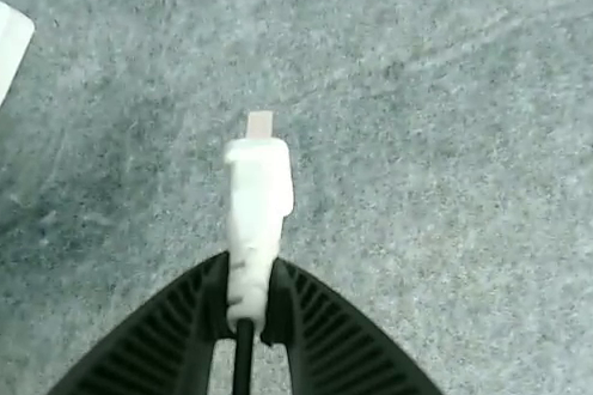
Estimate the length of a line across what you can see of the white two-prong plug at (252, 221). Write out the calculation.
Real size ≈ 1.3 cm
Opposite edges: (227, 222), (284, 221)
Size in pixels = √((284 − 227)² + (222 − 221)²) = 57 px
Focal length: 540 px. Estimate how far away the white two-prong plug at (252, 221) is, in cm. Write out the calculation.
Depth = focal length × real size / size in pixels = 540 × 1.3 / 57 = 12.3 cm
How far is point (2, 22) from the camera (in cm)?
19.0
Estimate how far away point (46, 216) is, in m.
0.206
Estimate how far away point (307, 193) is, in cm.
20.6
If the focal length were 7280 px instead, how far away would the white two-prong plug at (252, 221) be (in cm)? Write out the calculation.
Depth = focal length × real size / size in pixels = 7280 × 1.3 / 57 = 166.0 cm
